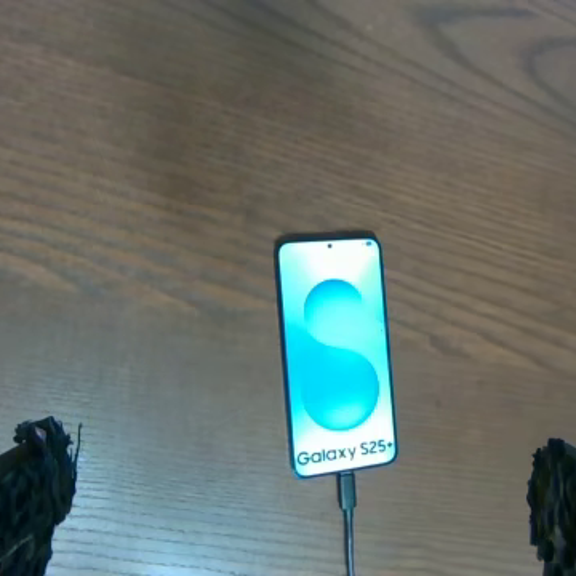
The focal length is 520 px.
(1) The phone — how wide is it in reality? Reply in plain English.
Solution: Looks like 7.3 centimeters.
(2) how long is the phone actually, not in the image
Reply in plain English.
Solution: I make the phone about 15.9 centimeters.
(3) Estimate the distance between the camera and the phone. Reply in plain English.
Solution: Roughly 35.5 centimeters.
